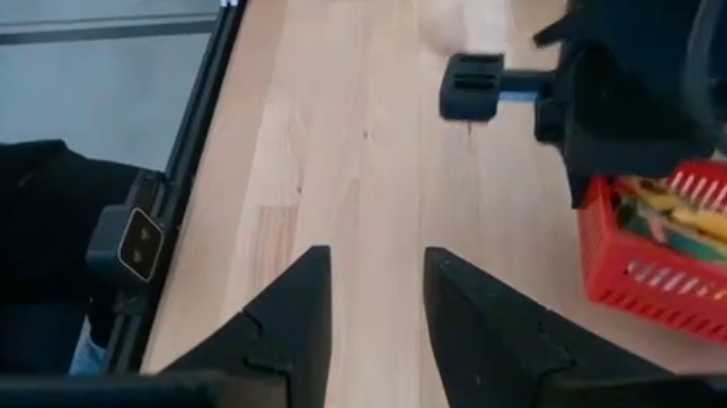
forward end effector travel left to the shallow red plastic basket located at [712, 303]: 12.9 cm
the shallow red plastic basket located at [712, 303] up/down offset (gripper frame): 9.6 cm down
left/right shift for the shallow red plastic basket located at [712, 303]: 18.6 cm to the right
